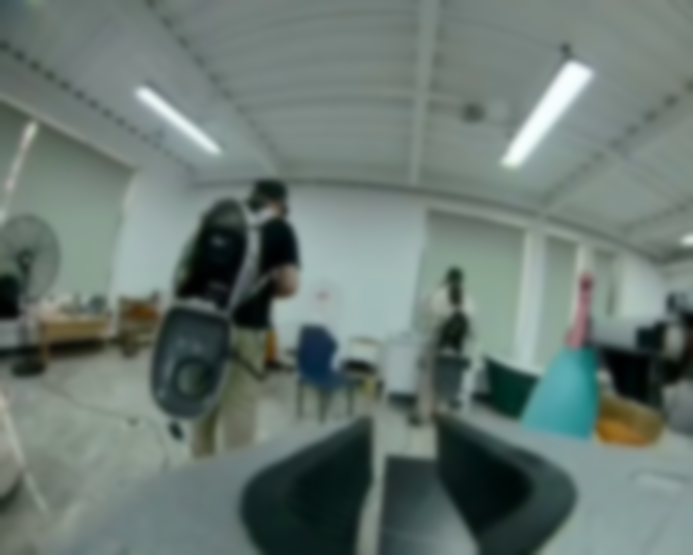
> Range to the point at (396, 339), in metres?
2.16m.
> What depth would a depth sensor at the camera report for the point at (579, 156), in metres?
1.38m.
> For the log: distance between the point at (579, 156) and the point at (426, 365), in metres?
2.58m.
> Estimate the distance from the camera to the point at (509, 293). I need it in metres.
2.47m.
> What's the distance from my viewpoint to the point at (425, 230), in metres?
2.78m.
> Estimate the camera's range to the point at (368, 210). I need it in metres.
2.93m.
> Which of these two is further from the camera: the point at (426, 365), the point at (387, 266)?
The point at (387, 266).
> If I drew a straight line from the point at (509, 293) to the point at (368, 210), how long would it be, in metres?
2.16m.
